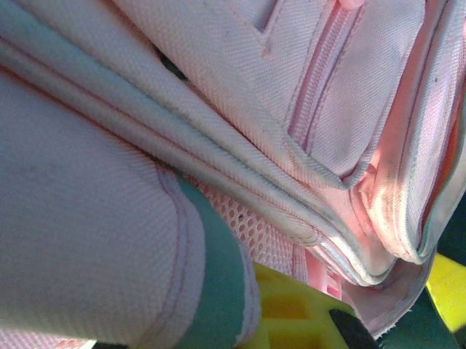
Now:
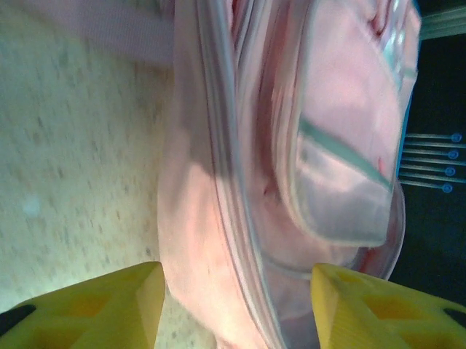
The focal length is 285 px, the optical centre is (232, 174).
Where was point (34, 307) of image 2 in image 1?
on the gripper
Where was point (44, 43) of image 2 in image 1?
out of view
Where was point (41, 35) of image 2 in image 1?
out of view
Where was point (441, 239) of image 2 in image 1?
out of view
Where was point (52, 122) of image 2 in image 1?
out of view
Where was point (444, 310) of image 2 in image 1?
on the gripper
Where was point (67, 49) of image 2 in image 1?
out of view
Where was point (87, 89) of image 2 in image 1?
out of view
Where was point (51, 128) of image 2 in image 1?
out of view
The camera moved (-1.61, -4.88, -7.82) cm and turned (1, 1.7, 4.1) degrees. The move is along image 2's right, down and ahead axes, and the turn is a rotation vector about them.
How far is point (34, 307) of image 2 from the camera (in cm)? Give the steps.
Match in image 1: it moves with the camera, so can't triangulate
Estimated depth ≈ 6.2 cm
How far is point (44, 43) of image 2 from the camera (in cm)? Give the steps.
Match in image 1: out of view, so can't triangulate
Estimated depth ≈ 12.7 cm
